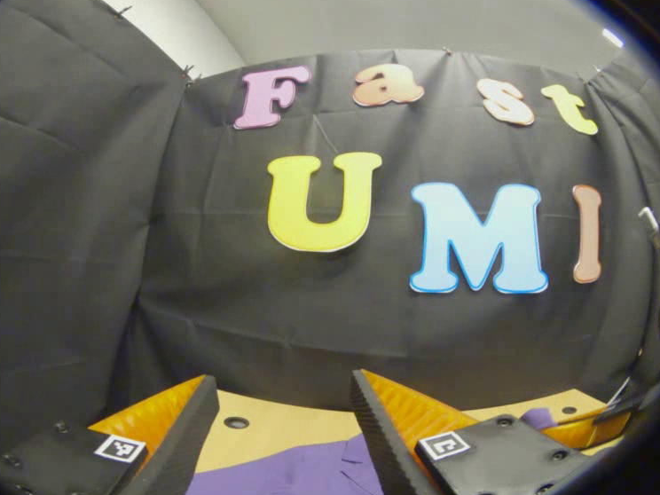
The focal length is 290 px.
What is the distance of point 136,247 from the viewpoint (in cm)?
89.5

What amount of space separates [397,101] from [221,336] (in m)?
1.115

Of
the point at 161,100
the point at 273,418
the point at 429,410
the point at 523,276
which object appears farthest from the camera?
the point at 161,100

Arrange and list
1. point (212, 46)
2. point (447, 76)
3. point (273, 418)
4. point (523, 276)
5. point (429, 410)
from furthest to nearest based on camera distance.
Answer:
point (212, 46), point (447, 76), point (523, 276), point (273, 418), point (429, 410)

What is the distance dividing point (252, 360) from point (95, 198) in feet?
2.668

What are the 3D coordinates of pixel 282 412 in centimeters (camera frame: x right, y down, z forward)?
(-9.9, 46.0, 58.2)

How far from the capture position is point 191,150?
1044mm

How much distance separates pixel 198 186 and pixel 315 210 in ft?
1.597

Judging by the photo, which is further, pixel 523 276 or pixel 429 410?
pixel 523 276

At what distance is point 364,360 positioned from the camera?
2.226 feet

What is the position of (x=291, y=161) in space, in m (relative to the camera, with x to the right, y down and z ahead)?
(-0.125, -0.336, 0.920)

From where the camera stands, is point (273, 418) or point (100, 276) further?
point (100, 276)

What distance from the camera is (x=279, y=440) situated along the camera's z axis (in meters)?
0.456

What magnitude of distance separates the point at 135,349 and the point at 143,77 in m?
1.392

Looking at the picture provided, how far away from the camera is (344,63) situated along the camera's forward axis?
3.485ft

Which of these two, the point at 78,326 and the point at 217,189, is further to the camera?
the point at 217,189

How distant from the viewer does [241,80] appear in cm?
116.2

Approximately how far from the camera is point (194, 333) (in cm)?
79.9

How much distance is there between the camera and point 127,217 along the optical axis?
2.818ft

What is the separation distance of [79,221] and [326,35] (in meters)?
3.049

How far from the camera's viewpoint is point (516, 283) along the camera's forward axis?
62.4cm

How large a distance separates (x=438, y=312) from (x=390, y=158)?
1.762 ft

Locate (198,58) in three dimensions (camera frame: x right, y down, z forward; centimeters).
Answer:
(-115.0, -207.7, 190.7)
